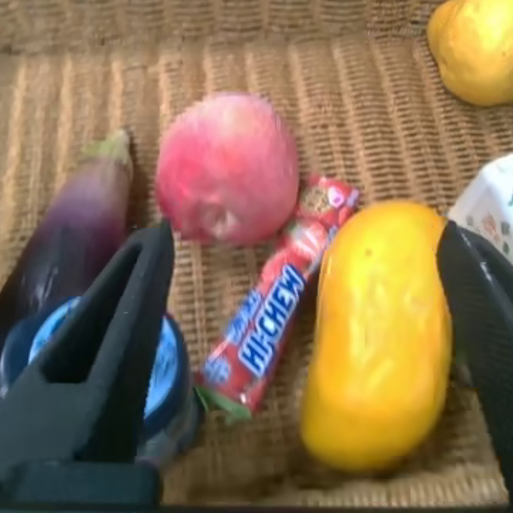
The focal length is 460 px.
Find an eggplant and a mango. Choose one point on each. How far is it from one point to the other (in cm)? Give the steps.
Eggplant: pixel (69, 250), depth ≈ 19.5 cm
Mango: pixel (378, 335), depth ≈ 17.8 cm
Offset across the image ≈ 13.1 cm
Depth offset = 19.5 - 17.8 = 1.7 cm
Distance = √(offset across the image² + depth offset²) = √(13.1² + 1.7²) = 13.2 cm
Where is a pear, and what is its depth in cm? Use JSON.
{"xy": [495, 42], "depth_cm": 26.0}
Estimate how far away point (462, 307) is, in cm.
11.7
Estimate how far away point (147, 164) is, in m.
0.273
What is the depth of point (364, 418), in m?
0.171
